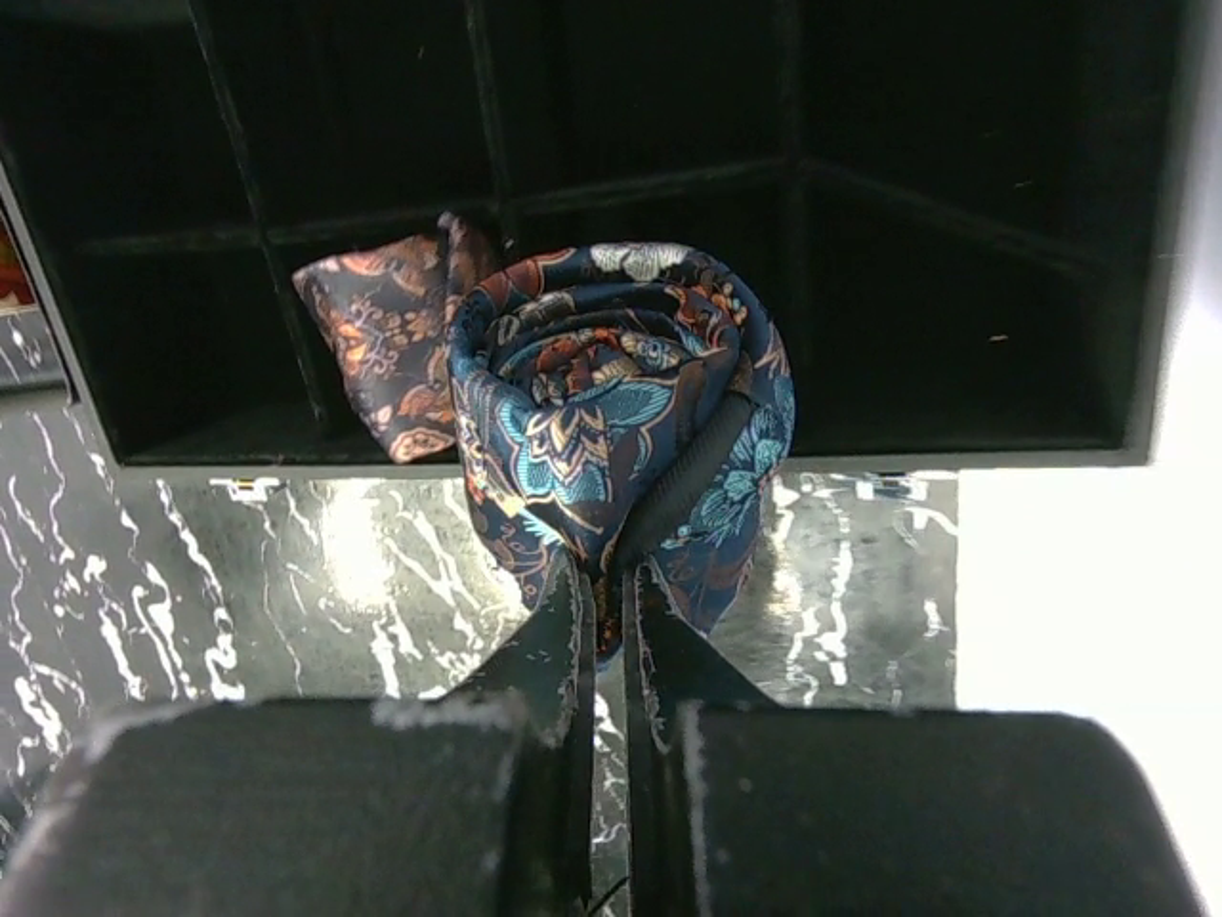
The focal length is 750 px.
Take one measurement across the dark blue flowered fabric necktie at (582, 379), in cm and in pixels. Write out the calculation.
Actual size: about 6.7 cm
Opposite edges: (466, 485), (714, 260)
Size in pixels = sqrt((714 - 466)^2 + (485 - 260)^2) = 335 px
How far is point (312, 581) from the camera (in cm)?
38.5
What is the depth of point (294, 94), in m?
0.26
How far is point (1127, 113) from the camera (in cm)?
19.1
